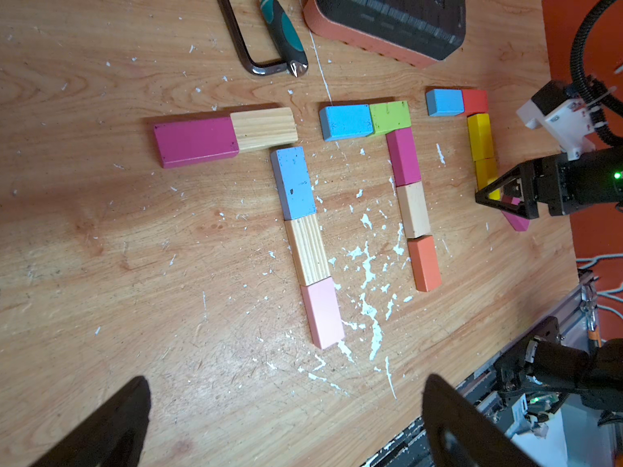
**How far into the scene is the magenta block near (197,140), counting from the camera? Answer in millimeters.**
Roughly 211 mm from the viewpoint.

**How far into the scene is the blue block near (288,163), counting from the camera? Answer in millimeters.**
Roughly 247 mm from the viewpoint.

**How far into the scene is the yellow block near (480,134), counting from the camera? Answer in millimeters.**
Roughly 389 mm from the viewpoint.

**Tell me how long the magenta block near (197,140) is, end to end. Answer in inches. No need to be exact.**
I'd say 2 in.

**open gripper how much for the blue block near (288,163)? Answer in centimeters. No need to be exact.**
About 3 cm across.

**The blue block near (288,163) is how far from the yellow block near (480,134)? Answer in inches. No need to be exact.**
Straight line: 13 in.

